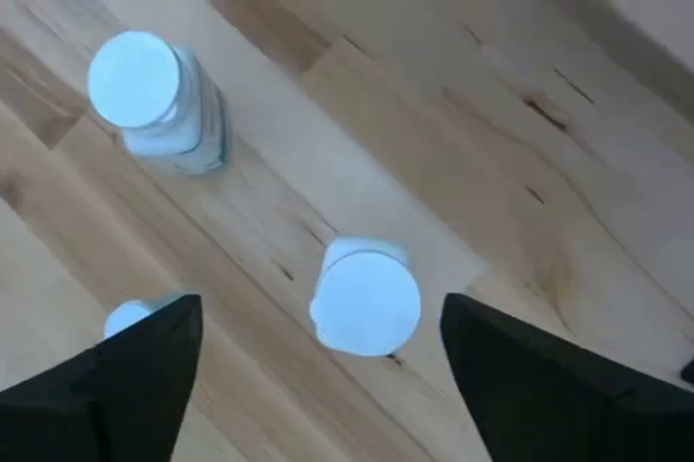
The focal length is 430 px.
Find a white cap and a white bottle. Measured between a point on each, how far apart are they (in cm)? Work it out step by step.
White cap: at (135, 67), depth: about 17.0 cm
White bottle: at (155, 94), depth: about 17.0 cm
Offset in the image plane: about 1.4 cm
Depth offset = 17.0 - 17.0 = 0.0 cm
Straight-line distance = sqrt(offset in the image plane^2 + depth offset^2) = sqrt(1.4^2 + 0.0^2) = 1.4 cm
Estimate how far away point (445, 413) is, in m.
0.236
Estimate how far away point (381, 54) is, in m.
0.242
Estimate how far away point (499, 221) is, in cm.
23.4
